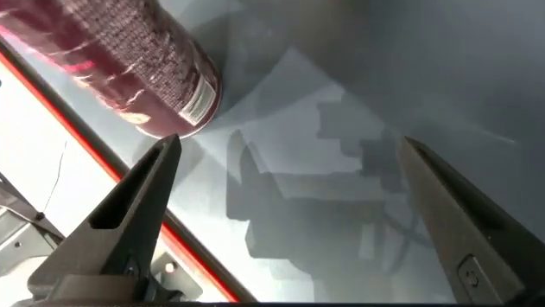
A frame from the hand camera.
the surface at (483,92) camera range (cm) ... 20.4
the surface at (496,178) camera range (cm) ... 19.4
the surface at (278,293) camera range (cm) ... 18.8
the surface at (416,73) camera range (cm) ... 21.0
